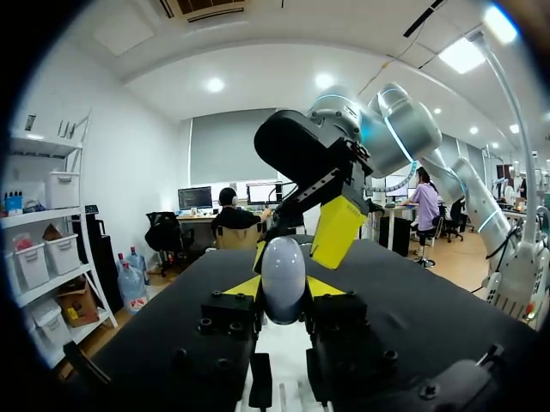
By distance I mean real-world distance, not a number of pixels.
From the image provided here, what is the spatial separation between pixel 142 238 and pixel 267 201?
6.270 feet

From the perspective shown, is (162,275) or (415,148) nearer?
(415,148)

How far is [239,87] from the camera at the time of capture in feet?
6.66

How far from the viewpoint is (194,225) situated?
251.3cm

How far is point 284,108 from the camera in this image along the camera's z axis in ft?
9.14

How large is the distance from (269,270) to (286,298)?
18 millimetres

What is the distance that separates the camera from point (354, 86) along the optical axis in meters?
1.98

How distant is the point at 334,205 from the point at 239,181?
287.6 centimetres

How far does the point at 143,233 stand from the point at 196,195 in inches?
40.40

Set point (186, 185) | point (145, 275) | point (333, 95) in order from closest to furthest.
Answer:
point (333, 95)
point (145, 275)
point (186, 185)

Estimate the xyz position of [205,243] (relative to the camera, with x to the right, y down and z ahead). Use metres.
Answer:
(-1.182, 0.517, 2.552)

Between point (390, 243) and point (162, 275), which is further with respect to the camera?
point (390, 243)

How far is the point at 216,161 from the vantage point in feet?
9.19

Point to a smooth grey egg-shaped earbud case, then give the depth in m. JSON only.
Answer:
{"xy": [284, 280], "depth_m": 0.091}

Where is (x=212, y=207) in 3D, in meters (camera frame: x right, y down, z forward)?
(-1.078, -0.033, 2.620)

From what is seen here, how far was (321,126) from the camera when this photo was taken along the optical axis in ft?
0.63

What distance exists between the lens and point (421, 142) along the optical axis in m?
0.21

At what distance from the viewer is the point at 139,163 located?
5.914 ft
